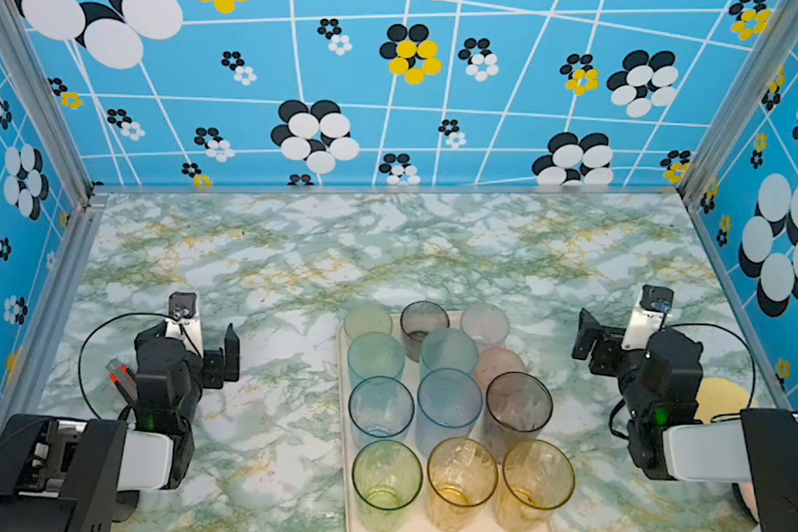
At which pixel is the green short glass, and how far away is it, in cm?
(384, 486), 85.7 cm
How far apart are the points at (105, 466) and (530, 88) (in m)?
0.909
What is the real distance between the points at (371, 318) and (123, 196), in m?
0.578
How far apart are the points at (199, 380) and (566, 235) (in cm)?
70.6
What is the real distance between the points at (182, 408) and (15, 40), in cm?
64.4
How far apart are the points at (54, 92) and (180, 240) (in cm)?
33.2
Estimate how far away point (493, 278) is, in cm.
110.1
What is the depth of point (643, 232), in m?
1.167
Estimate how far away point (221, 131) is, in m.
1.179
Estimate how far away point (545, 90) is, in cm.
110.7
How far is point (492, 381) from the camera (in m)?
0.821
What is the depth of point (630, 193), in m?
1.239
